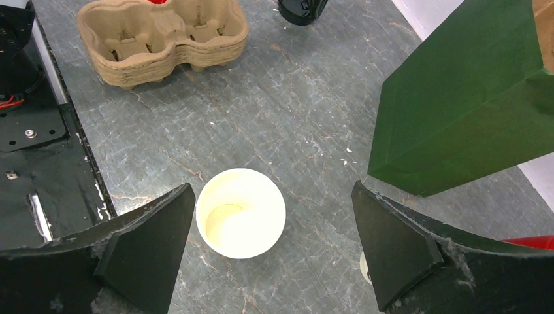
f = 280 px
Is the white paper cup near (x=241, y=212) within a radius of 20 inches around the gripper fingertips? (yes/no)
Yes.
